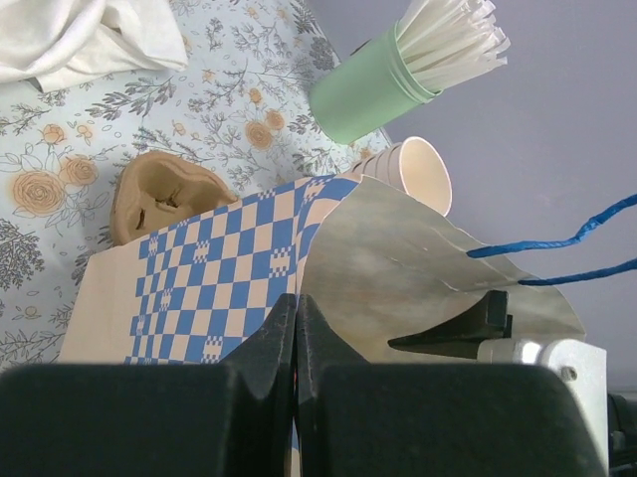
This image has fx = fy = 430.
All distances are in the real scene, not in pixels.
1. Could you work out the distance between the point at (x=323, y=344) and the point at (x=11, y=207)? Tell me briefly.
Close to 35.3 centimeters.
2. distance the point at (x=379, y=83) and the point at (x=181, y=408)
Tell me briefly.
Roughly 55.8 centimeters.
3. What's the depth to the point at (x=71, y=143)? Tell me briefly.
About 38.2 centimeters from the camera.
